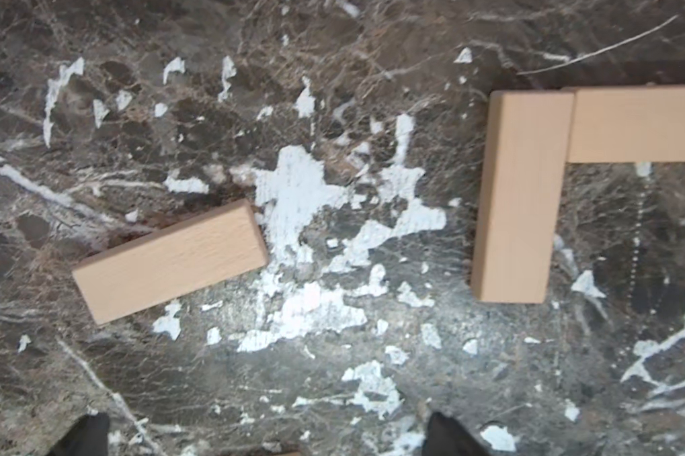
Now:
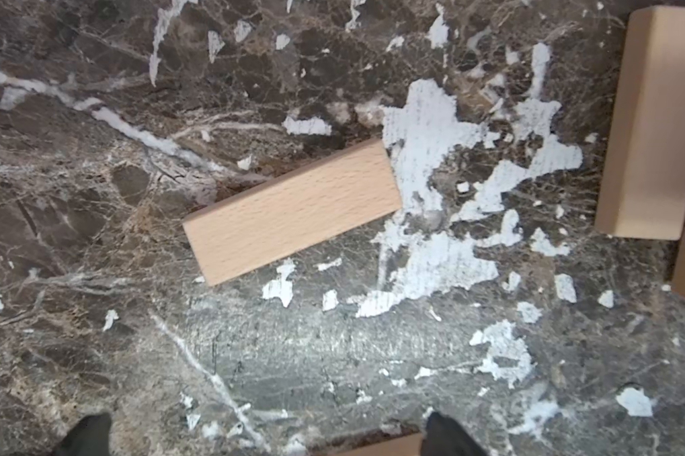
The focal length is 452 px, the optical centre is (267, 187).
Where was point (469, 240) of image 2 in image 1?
[339, 290]
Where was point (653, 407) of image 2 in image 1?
[516, 443]
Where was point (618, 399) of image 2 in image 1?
[482, 435]
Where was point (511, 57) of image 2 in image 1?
[376, 127]
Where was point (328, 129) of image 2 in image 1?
[205, 188]
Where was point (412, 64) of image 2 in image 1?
[281, 132]
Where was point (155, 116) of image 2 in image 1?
[51, 173]
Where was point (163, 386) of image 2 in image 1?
[72, 400]
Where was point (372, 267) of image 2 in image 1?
[250, 309]
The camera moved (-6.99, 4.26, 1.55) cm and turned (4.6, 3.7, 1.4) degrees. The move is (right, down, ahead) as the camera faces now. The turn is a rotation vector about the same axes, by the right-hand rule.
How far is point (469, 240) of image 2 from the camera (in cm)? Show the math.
In image 1: (339, 290)
Lens distortion: small
With the camera's turn undone = (339, 290) rotated by (-4.6, -3.7, -1.4) degrees = (314, 326)
Parallax in x = 314 − 469 = -155 px
Pixels from centre = 314 − 267 = 47 px
Depth = (focal length × move right − pixels from centre × move ahead) / parallax = (452 × (-6.99) − 47 × 1.55) / (-155) = (-3159.48 − 72.85) / (-155) = -3232.33 / (-155) = 20.9 cm
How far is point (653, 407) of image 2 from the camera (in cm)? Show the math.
In image 1: (516, 443)
Lens distortion: small, but non-square pixels can throw off triangulation
Estimated depth ≈ 22.2 cm
